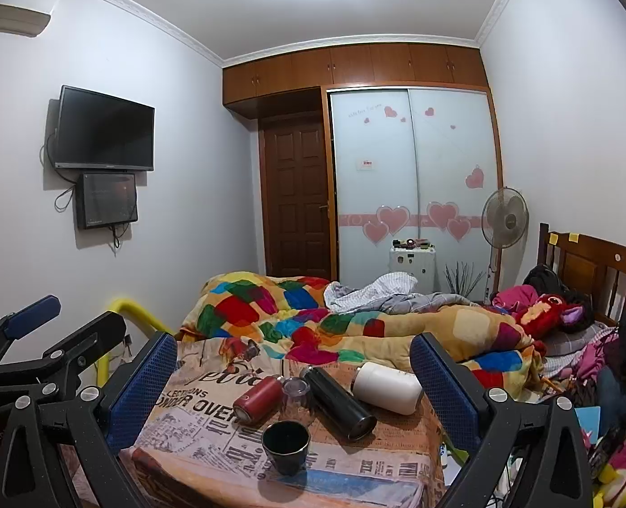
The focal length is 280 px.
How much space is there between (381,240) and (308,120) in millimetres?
1609

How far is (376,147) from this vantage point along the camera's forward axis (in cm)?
221.5

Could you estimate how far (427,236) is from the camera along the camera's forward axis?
2233 mm

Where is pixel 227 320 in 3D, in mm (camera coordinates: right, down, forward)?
(-317, 250, 983)

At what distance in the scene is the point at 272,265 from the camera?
10.830 ft

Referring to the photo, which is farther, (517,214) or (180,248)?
(180,248)

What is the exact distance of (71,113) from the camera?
0.829m

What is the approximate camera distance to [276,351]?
3.035ft

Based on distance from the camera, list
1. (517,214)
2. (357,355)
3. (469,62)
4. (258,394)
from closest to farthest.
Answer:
1. (258,394)
2. (357,355)
3. (517,214)
4. (469,62)

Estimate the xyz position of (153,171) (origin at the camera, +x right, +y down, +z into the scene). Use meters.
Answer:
(-1.059, -0.564, 1.589)

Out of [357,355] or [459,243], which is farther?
[459,243]

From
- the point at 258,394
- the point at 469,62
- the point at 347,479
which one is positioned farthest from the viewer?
the point at 469,62

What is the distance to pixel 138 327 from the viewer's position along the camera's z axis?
144.6cm

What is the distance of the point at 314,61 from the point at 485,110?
1.610 metres

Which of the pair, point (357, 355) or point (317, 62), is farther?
point (317, 62)

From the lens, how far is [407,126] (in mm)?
2105

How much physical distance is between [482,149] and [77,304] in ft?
10.039

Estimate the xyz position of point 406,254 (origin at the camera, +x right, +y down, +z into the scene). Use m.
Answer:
(0.690, 0.005, 1.979)

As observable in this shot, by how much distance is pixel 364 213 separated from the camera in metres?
2.348

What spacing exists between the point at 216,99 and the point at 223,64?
45.5 cm

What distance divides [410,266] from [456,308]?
116.5cm

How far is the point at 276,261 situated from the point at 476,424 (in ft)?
10.656

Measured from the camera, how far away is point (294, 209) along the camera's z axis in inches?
122.64
